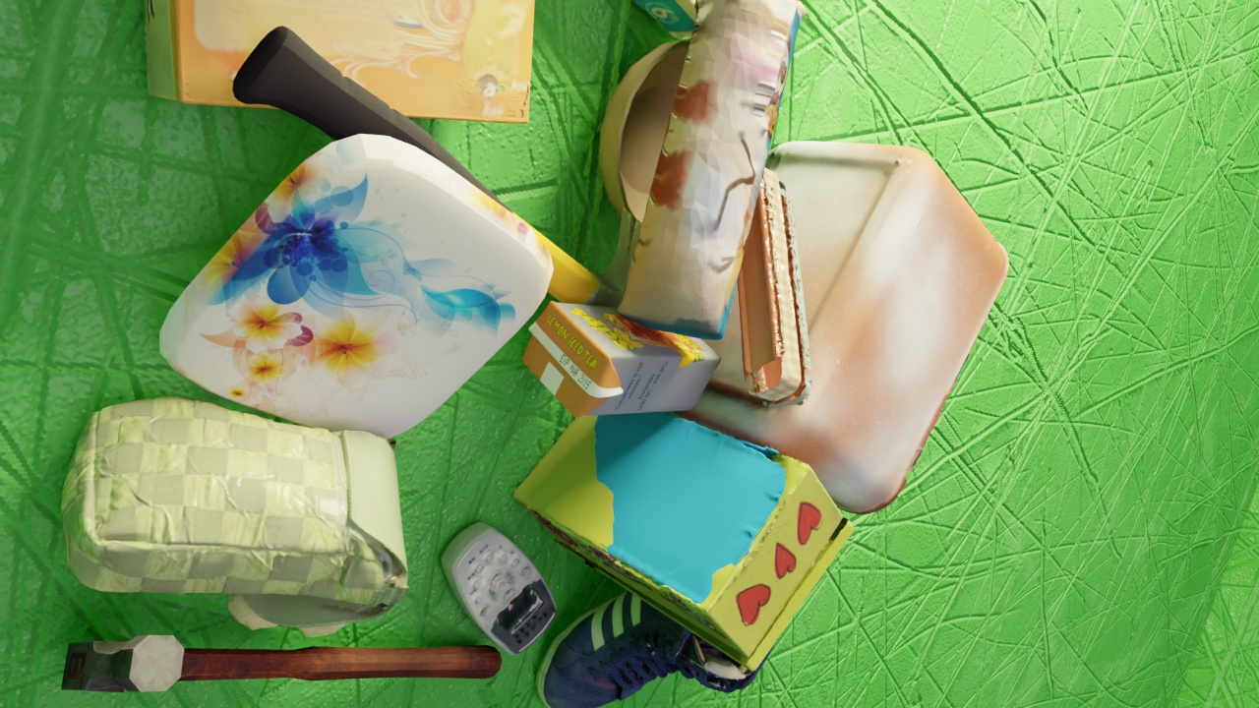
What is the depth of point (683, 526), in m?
0.598
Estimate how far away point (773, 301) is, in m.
0.606
